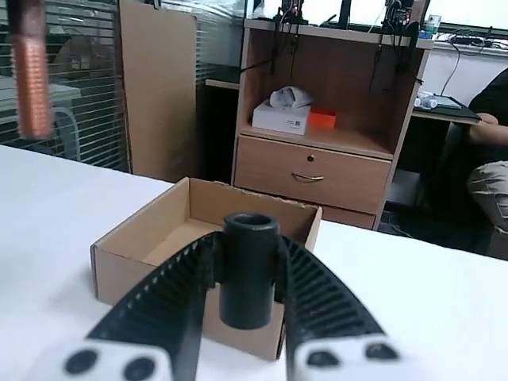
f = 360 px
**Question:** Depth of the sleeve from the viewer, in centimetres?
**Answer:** 12.4

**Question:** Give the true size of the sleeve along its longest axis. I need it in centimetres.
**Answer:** 4.3

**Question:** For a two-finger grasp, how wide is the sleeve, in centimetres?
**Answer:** 1.9

